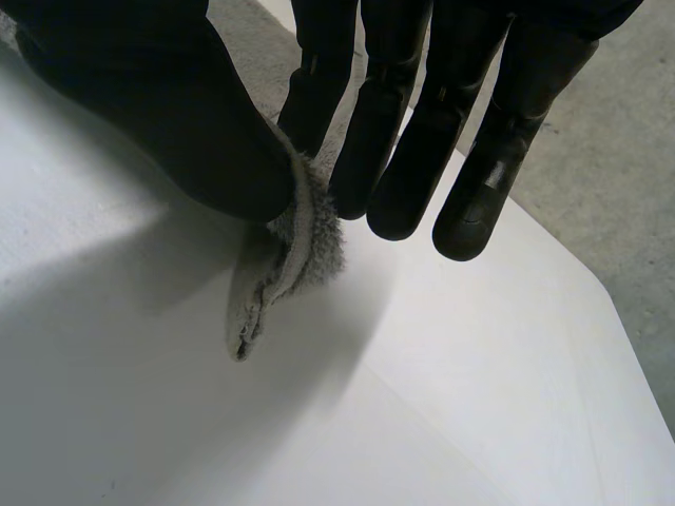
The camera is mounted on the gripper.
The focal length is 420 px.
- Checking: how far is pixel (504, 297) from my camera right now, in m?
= 0.329
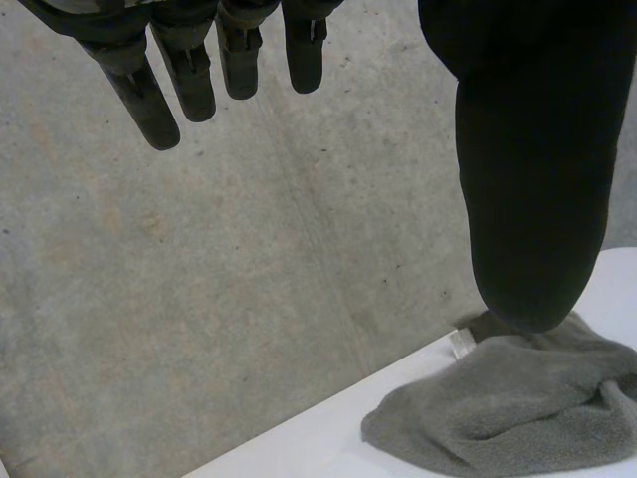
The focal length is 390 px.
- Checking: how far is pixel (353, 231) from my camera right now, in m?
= 0.741
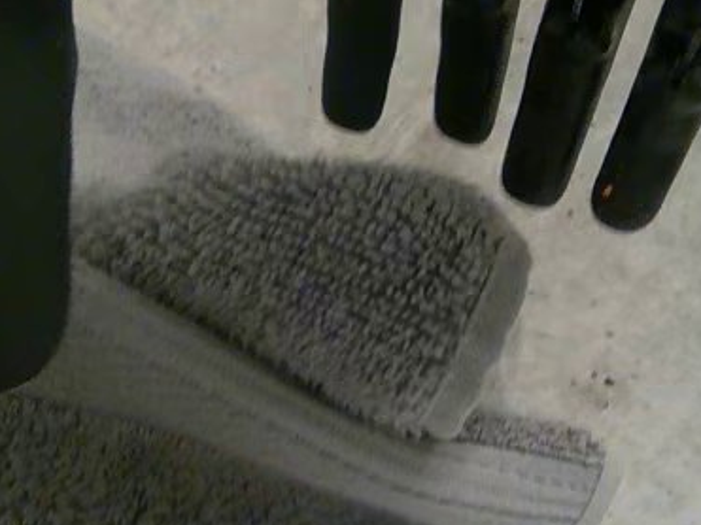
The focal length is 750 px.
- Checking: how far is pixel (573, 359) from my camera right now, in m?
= 0.463
